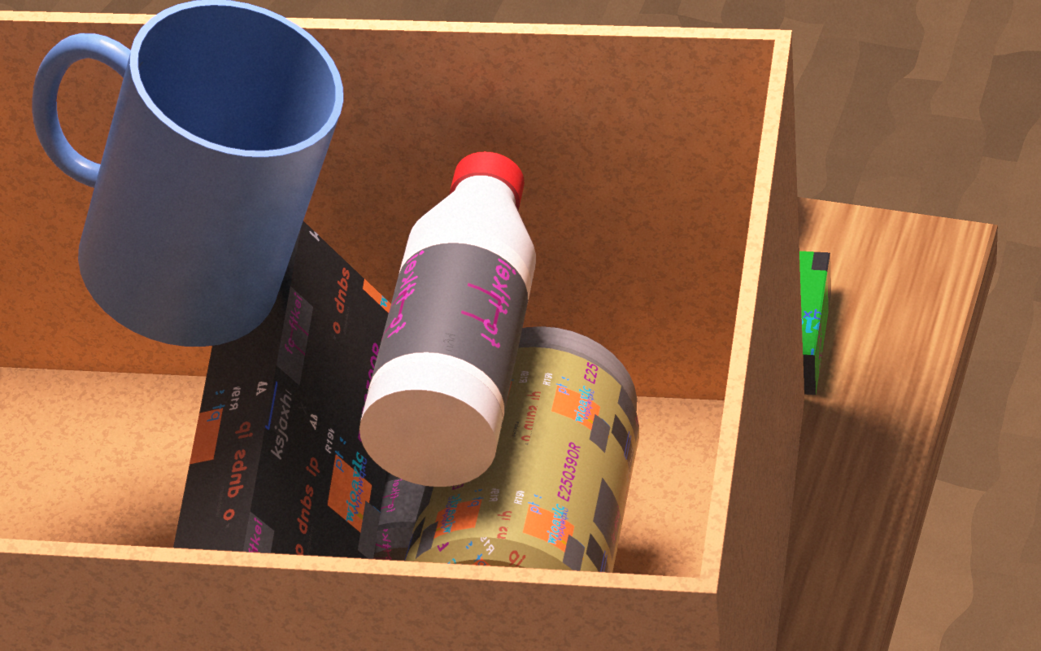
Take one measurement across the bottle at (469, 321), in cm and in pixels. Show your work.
True size: about 5.3 cm
Endpoints: (391, 304), (521, 333)
Apparent size = sqrt((521 - 391)^2 + (333 - 304)^2) = 133 px
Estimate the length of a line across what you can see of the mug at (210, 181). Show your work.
True size: about 13.9 cm
Endpoints: (161, 12), (253, 328)
Apparent size = sqrt((253 - 161)^2 + (328 - 12)^2) = 329 px
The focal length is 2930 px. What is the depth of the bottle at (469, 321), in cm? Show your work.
Distance from the camera = focal length * true size / apparent size = 2930 * 5.3 / 133 = 116.8 cm
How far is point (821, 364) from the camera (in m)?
1.37
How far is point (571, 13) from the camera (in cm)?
269.9
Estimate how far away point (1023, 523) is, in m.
2.22
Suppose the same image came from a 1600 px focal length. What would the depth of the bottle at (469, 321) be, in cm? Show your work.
Distance from the camera = focal length * true size / apparent size = 1600 * 5.3 / 133 = 63.8 cm
